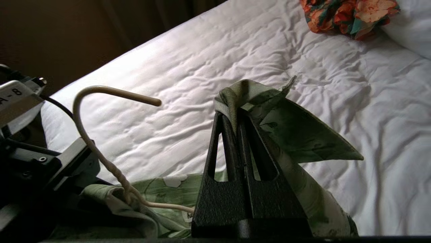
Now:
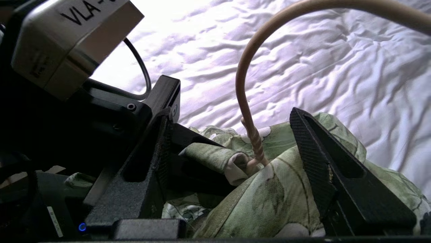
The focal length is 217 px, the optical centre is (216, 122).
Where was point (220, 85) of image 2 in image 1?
[188, 144]
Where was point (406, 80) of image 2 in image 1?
[356, 111]
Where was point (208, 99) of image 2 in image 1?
[177, 158]
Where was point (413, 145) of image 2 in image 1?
[383, 169]
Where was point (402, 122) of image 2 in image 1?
[364, 148]
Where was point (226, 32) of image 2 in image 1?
[189, 98]
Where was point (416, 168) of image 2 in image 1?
[393, 191]
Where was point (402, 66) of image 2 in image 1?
[347, 101]
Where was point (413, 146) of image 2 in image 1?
[383, 170]
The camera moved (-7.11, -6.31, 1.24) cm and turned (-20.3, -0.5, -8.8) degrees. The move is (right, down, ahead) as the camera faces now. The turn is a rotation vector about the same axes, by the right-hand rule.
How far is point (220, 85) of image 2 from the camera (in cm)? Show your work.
In image 1: (188, 144)
Lens distortion: small
Corrected for the turn = (188, 144) rotated by (20.3, 0.5, 8.8) degrees = (192, 62)
Parallax in x = 192 − 220 = -28 px
Pixels from centre = 192 − 216 = -24 px
Depth = (focal length × move right − pixels from centre × move ahead) / parallax = (217 × (-7.11) − (-24) × 1.24) / (-28) = (-1542.87 − (-29.76)) / (-28) = -1513.11 / (-28) = 54.0 cm
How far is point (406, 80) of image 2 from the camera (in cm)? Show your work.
In image 1: (356, 111)
Lens distortion: too large to triangulate
Estimated depth ≈ 50.4 cm
